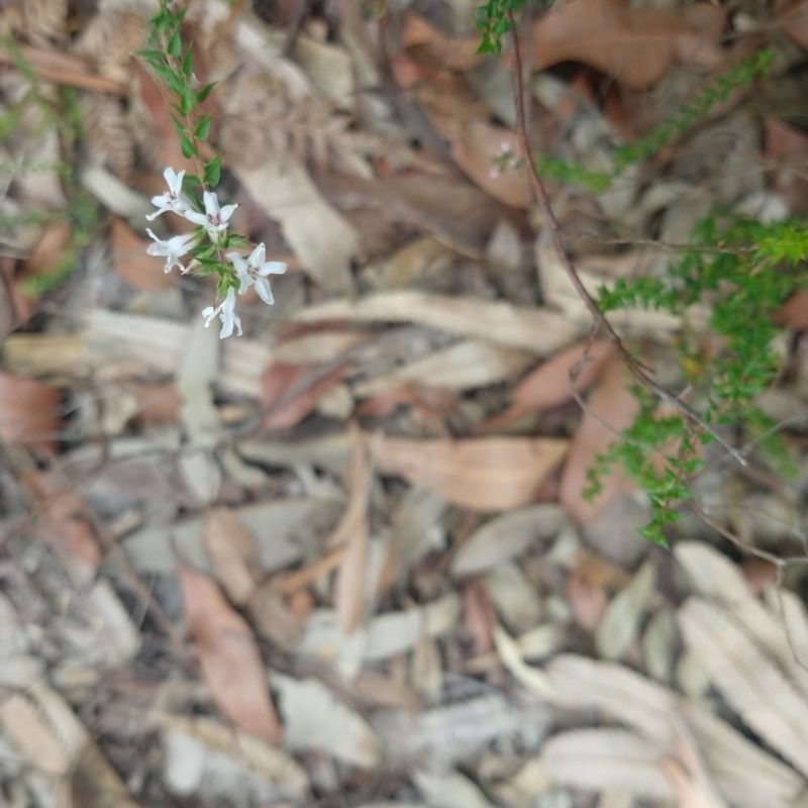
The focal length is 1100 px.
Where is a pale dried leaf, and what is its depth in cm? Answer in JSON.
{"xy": [456, 319], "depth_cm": 40.1}
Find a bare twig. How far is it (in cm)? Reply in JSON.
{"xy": [573, 274], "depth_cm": 29.4}
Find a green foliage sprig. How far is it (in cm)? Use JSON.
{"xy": [662, 128], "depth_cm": 34.9}
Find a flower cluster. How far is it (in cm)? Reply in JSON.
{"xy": [213, 250], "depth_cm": 26.1}
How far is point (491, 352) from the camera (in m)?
0.410
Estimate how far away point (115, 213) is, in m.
0.418
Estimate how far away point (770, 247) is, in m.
0.281
